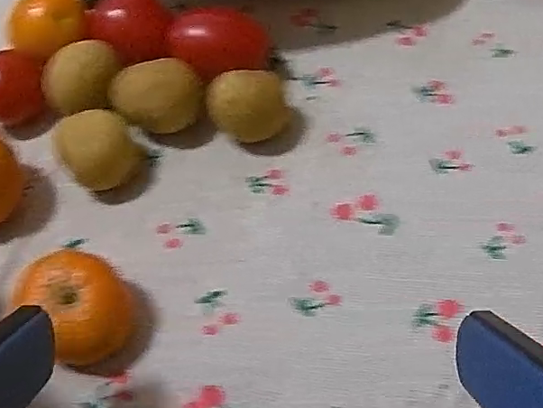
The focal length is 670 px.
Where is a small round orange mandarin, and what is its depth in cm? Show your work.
Location: (78, 301)
Opposite edges: (35, 260), (120, 352)
Size in pixels = sqrt((120 - 35)^2 + (352 - 260)^2) = 125 px
Physical size ≈ 3.6 cm
Distance = focal length * physical size / size in pixels = 670 * 3.6 / 125 = 19.3 cm
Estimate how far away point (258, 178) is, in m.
0.223
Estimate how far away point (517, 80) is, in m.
0.236
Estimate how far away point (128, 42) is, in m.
0.243
